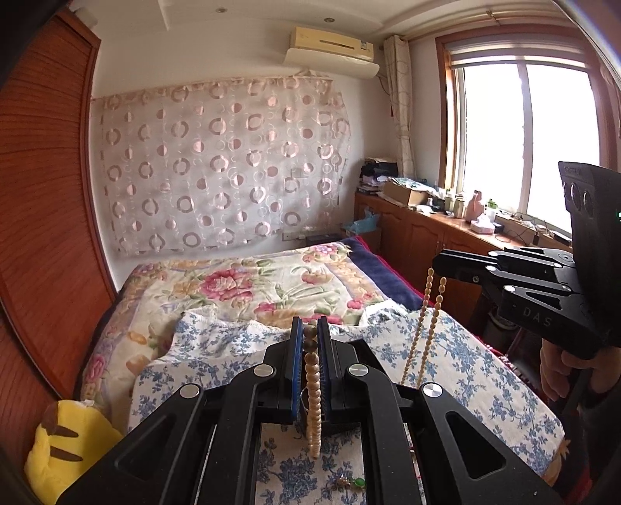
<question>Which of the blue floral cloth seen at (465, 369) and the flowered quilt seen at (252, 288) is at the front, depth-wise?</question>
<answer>The blue floral cloth, by the look of it.</answer>
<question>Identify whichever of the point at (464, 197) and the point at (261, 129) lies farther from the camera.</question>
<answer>It's the point at (261, 129).</answer>
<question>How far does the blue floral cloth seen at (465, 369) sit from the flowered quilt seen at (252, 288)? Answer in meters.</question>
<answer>Best guess: 0.99 m.</answer>
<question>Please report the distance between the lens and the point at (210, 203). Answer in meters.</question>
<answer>1.86 m from the camera.</answer>
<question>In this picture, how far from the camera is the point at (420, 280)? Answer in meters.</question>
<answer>Depth: 1.68 m.</answer>
